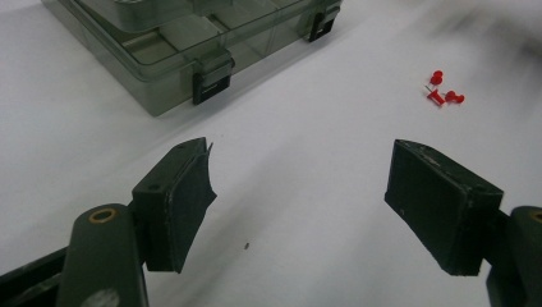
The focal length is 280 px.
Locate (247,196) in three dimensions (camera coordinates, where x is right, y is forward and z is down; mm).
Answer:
(-13, 150, 23)

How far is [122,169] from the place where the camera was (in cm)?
14.1

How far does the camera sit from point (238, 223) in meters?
0.141

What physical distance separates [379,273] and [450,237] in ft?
0.277

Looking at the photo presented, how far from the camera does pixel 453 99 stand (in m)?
0.232

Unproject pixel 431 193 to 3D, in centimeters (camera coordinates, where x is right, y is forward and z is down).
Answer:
(4.5, 7.8, 1.1)

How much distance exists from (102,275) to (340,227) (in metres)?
0.126

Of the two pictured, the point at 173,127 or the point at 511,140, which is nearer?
the point at 173,127

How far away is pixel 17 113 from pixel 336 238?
18.1 centimetres

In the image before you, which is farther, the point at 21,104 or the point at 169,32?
the point at 169,32

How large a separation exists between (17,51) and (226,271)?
17.8cm

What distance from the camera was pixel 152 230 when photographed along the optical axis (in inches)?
2.70

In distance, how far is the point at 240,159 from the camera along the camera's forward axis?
161 millimetres

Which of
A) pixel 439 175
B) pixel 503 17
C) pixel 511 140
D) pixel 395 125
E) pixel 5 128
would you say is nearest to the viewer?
pixel 439 175

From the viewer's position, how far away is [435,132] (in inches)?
8.34

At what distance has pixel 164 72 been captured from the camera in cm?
13.7

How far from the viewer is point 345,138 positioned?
18.7cm

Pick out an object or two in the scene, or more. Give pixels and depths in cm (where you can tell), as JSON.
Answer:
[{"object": "pushpins", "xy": [437, 97], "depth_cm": 22.6}, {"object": "box", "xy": [192, 39]}]
